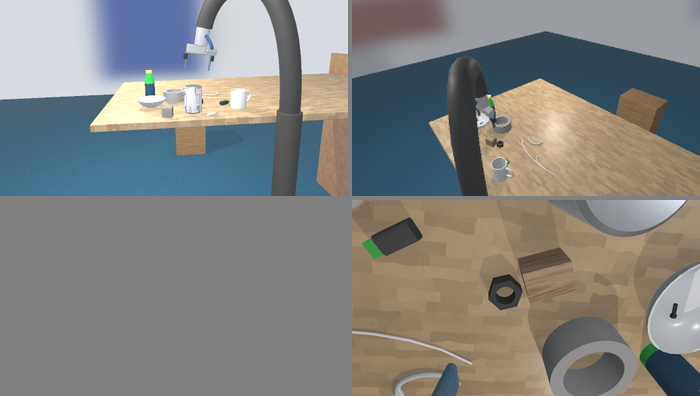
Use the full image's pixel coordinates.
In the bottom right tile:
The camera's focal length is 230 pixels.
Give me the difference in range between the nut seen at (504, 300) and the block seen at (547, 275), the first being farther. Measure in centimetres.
Approx. 4.6cm.
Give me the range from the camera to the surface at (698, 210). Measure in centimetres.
Approx. 24.5cm.
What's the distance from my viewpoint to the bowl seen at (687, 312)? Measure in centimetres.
Approx. 30.8cm.
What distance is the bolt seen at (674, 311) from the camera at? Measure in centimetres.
Approx. 29.6cm.
